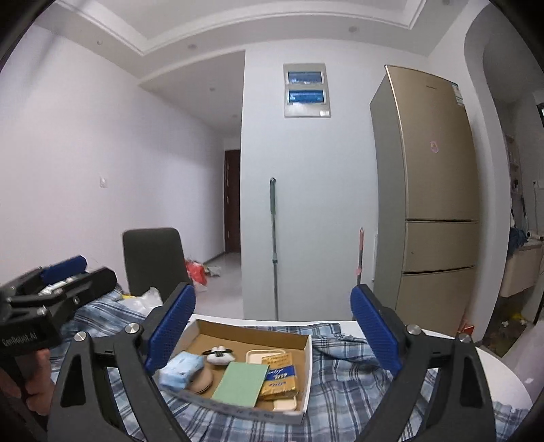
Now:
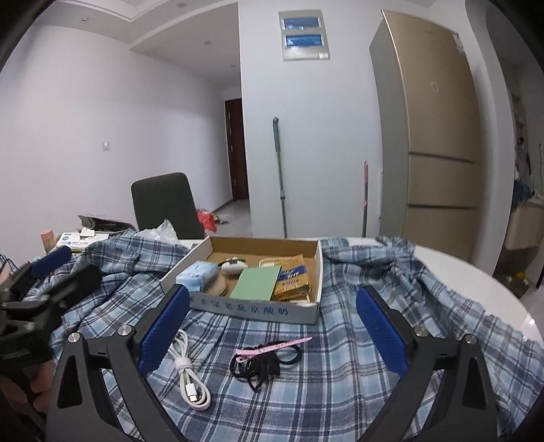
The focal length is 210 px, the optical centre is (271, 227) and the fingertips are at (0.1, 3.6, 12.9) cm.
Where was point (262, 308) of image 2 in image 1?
[248, 412]
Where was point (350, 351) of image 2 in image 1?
out of view
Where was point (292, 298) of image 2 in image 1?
[279, 398]
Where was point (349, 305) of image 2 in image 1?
[336, 406]
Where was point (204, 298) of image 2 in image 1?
[188, 395]
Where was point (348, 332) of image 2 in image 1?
[332, 435]
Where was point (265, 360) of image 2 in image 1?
out of view
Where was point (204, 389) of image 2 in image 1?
out of view
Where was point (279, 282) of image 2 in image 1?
[266, 383]
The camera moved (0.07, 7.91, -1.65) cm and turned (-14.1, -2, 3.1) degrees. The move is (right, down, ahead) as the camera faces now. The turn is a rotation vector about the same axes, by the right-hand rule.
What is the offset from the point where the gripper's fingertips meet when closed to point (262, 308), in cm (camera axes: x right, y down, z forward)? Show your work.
Same point in image 1: (248, 412)
Lens distortion: too large to triangulate
Depth by eye ≈ 25.6 cm
Right of the camera ≈ -1.0 cm
Down from the camera ≈ 10.6 cm
From the fingertips = (right, down, depth) − fingertips = (-1.0, 10.6, 25.6) − (0.1, 3.6, 12.9) = (-1.1, 7.0, 12.7) cm
Would the fingertips close on that exact spot? no
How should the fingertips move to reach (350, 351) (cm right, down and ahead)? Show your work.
Same point in image 1: out of view, so can't triangulate
Depth by eye ≈ 18.5 cm
Right of the camera ≈ 8.5 cm
Down from the camera ≈ 13.4 cm
From the fingertips = (right, down, depth) − fingertips = (8.5, 13.4, 18.5) − (0.1, 3.6, 12.9) = (8.4, 9.8, 5.6) cm
Would the fingertips close on that exact spot? no
